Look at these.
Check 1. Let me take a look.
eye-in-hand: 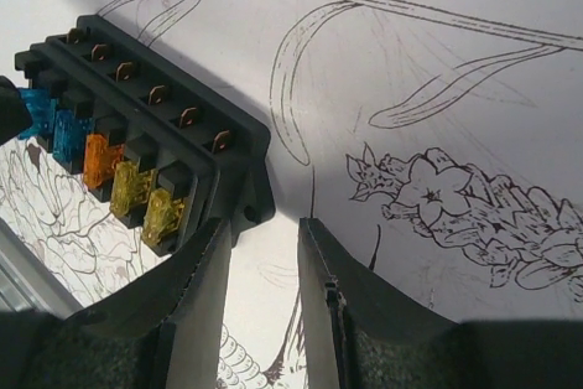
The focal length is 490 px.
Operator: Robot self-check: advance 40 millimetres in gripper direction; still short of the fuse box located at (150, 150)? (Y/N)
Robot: N
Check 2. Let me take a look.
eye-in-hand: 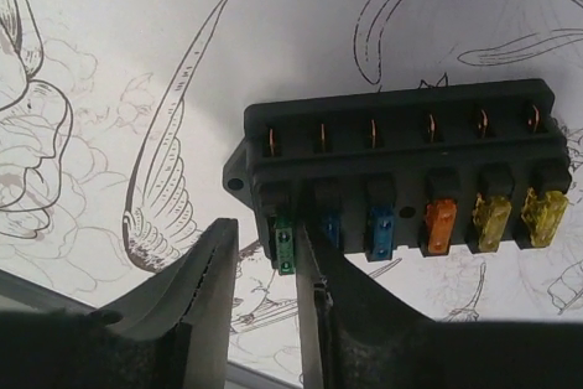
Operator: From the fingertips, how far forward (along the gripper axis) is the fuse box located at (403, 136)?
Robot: 18 millimetres
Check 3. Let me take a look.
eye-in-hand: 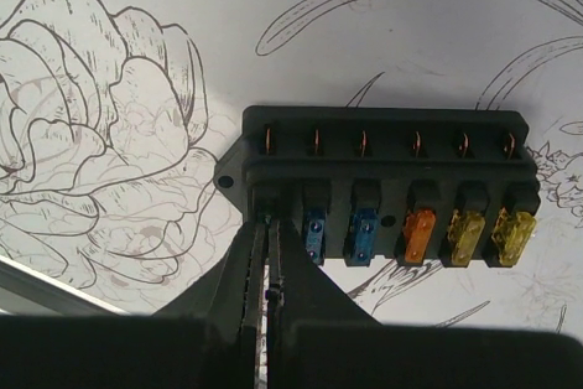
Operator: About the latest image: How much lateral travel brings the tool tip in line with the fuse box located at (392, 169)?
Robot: 42 millimetres to the right
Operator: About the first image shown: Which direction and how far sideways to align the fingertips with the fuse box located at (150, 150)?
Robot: 31 millimetres to the left
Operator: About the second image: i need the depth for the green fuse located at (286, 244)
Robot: 145 millimetres
